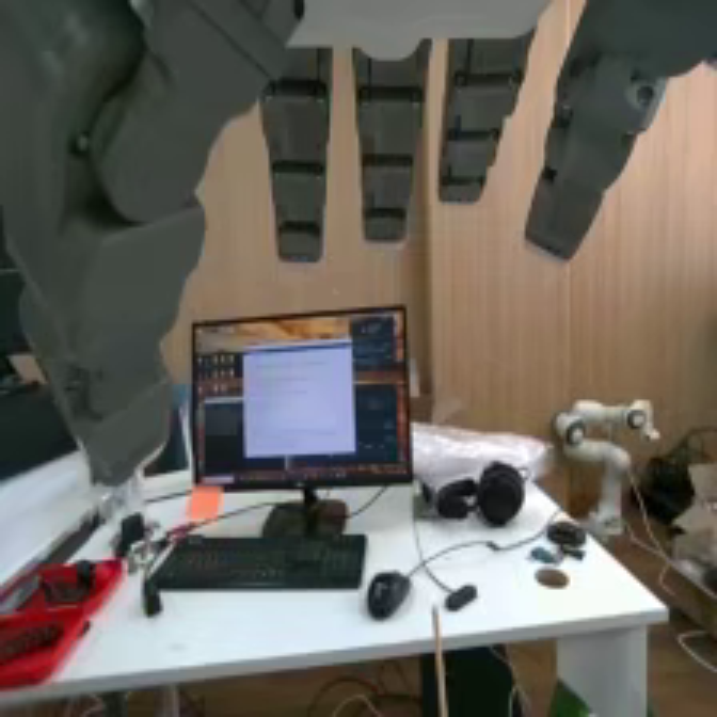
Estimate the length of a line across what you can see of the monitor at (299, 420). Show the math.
Real span: about 52.1 cm
Edges: (192, 425), (406, 416)
Apparent span = sqrt((406 - 192)^2 + (425 - 416)^2) = 214 px
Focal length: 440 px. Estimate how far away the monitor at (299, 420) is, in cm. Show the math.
Distance = focal length * real span / apparent span = 440 * 52.1 / 214 = 107.1 cm
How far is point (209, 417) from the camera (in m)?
1.068
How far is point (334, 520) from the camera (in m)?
1.048
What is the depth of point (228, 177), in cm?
259.5
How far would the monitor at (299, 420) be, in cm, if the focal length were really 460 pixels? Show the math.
Distance = focal length * real span / apparent span = 460 * 52.1 / 214 = 112.0 cm
